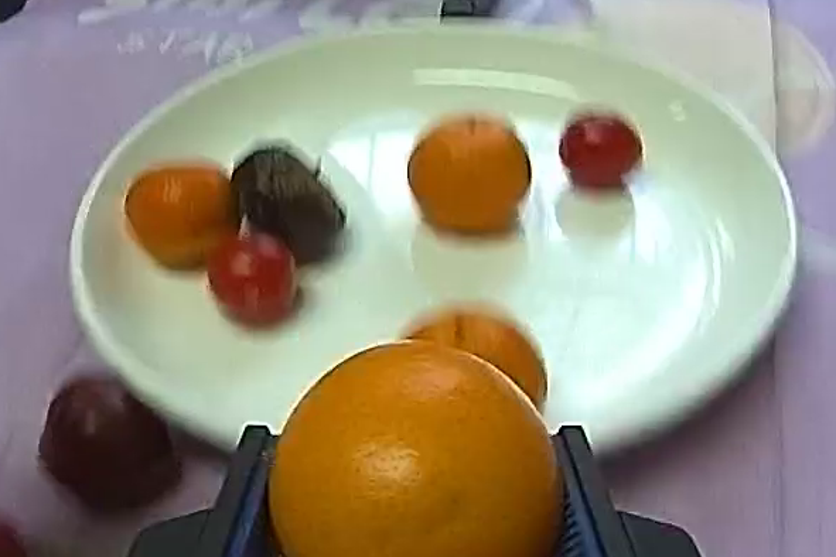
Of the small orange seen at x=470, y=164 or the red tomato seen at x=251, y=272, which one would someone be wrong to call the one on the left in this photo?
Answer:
the small orange
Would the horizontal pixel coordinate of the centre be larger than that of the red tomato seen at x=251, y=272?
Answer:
yes
